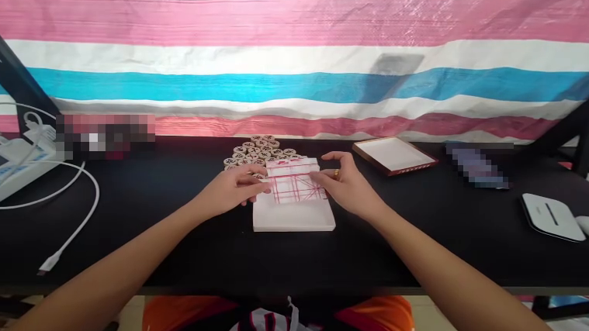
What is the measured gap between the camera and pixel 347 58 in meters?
0.383

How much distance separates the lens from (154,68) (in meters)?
0.372

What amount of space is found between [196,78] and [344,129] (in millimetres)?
334

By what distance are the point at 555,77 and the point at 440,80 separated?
7.86 inches

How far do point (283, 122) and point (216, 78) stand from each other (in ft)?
0.586

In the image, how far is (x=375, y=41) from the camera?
1.191 ft

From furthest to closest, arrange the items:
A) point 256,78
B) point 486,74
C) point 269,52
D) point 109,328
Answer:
point 109,328 → point 486,74 → point 256,78 → point 269,52

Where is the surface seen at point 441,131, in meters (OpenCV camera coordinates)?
(0.346, -0.109, 0.619)

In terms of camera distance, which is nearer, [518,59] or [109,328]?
[518,59]

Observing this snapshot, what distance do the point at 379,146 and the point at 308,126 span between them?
163 mm

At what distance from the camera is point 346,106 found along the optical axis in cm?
48.3

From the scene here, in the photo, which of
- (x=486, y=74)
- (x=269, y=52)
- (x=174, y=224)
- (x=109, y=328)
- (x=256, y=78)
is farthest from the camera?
(x=109, y=328)

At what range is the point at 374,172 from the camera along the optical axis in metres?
0.511

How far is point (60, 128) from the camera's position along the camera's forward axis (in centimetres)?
43.2

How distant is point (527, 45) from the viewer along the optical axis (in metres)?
0.417

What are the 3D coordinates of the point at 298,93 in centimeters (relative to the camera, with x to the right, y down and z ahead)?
(0.7, -17.8, 45.5)

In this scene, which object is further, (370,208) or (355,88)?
(355,88)

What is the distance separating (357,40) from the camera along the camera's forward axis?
359 mm

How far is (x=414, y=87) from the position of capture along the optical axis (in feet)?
1.558

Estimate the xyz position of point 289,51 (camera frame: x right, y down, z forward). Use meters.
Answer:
(-0.009, -0.228, 0.364)

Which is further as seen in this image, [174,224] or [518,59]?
[518,59]

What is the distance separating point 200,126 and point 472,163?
1.896 ft

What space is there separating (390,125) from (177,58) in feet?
1.493
